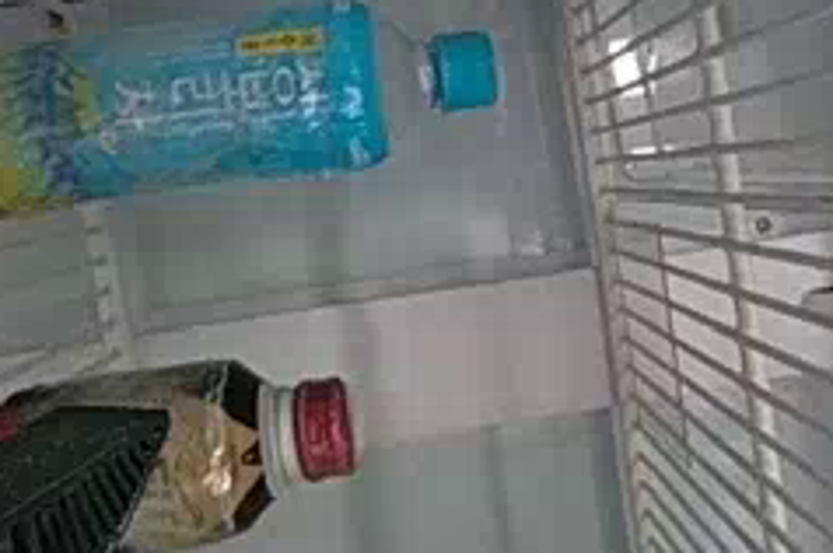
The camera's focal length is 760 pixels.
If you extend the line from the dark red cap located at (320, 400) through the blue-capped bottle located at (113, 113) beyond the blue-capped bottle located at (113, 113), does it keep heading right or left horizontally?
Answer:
left
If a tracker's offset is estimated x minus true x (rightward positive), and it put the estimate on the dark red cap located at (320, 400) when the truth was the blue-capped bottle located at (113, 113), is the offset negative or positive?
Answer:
positive
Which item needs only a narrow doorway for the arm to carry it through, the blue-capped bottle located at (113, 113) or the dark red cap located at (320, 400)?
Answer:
the dark red cap
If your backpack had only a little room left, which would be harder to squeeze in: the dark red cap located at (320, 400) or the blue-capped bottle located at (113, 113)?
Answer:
the blue-capped bottle
